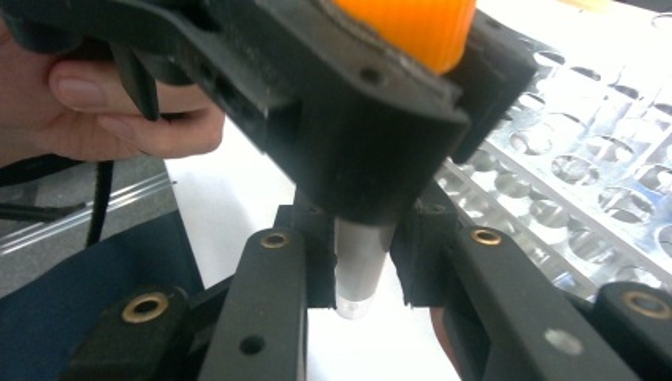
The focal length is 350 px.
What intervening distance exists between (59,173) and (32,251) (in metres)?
0.298

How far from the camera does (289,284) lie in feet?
0.232

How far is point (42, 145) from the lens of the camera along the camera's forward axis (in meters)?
0.146

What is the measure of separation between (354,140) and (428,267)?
69 mm

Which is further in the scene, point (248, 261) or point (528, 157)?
point (528, 157)

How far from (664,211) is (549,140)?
52 mm

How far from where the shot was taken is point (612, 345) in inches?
2.62

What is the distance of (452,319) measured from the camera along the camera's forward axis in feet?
0.283

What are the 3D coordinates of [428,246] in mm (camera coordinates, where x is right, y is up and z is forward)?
(25, -15, 92)

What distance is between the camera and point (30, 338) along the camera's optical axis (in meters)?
0.233

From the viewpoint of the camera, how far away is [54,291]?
25.6 centimetres

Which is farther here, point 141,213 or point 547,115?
point 141,213

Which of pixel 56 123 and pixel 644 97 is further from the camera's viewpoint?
pixel 644 97

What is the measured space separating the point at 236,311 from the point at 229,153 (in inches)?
9.71

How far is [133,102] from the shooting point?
3.72 inches

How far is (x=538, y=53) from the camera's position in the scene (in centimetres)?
21.7

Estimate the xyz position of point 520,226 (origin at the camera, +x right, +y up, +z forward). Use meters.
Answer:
(0.094, -0.018, 0.174)

